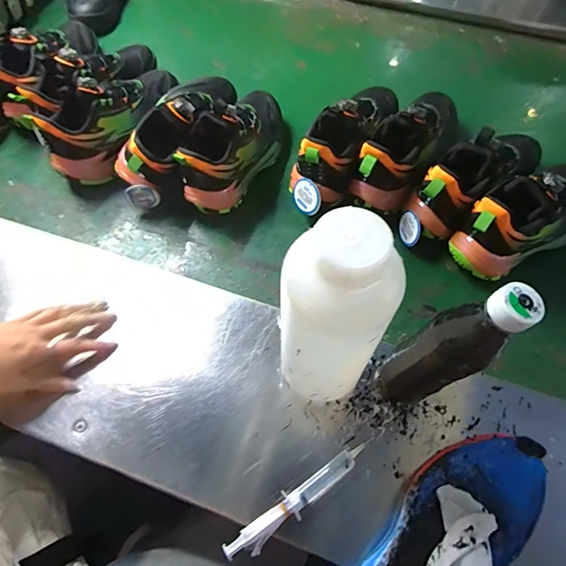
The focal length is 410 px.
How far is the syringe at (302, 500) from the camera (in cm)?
41.2
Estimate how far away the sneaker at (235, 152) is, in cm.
63.6
